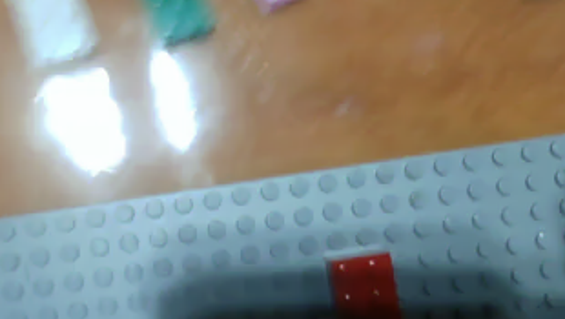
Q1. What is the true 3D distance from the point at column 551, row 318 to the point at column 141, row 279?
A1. 11.2 cm

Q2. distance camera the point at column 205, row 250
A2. 22.3 cm

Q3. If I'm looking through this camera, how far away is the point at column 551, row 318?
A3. 23.4 cm

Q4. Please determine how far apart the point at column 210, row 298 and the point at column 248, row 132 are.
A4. 4.7 cm

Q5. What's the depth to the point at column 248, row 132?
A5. 22.8 cm

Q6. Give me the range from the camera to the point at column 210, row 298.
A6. 22.2 cm

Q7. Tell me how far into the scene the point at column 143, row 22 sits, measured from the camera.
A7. 22.6 cm

